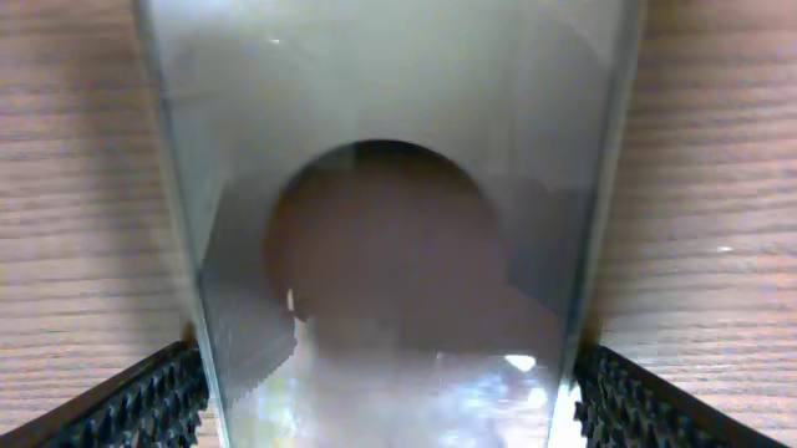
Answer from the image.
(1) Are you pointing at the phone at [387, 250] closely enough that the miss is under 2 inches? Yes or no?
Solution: yes
